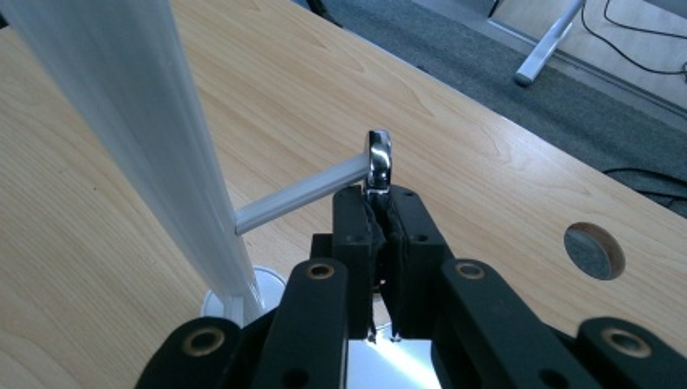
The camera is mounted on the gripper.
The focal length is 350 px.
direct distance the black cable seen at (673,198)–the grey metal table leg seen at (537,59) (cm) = 69.3
